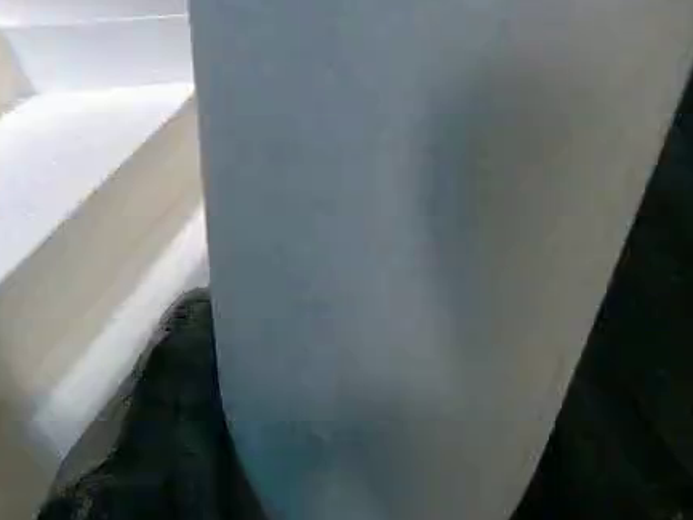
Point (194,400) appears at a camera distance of 7 centimeters.
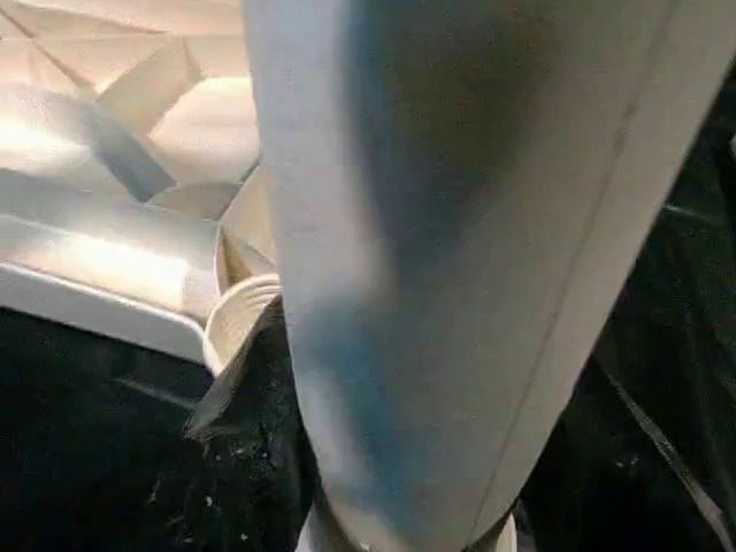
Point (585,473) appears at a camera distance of 6 centimeters.
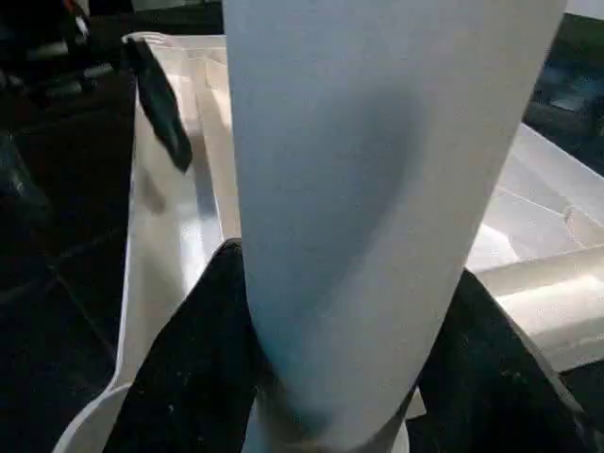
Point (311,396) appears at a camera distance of 8 centimeters.
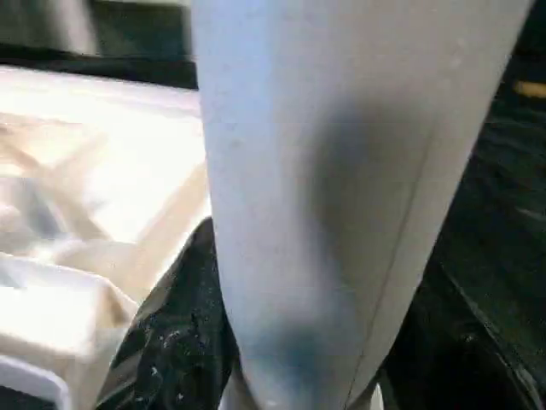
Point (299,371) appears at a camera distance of 7 centimeters.
